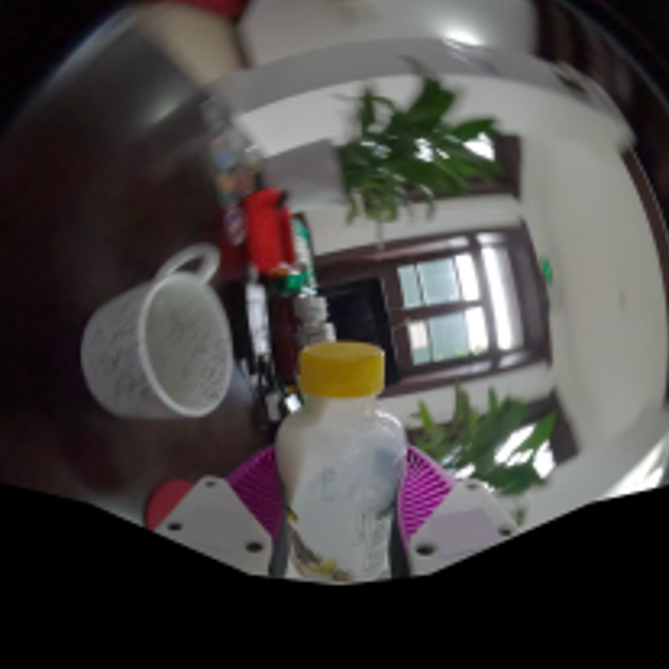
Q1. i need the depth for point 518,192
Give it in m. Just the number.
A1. 2.59

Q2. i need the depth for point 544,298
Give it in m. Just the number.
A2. 2.67

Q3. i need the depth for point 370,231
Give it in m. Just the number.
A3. 3.11

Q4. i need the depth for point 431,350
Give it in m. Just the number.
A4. 3.35

